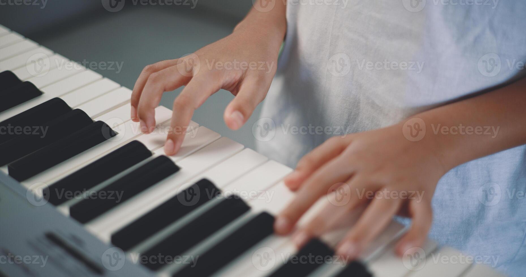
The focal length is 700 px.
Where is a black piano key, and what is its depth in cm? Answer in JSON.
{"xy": [124, 188], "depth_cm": 49.9}
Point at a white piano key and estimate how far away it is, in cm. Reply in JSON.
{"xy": [162, 188], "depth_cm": 50.4}
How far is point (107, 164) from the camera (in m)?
0.52
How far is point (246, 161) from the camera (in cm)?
52.8
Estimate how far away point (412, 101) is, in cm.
61.8
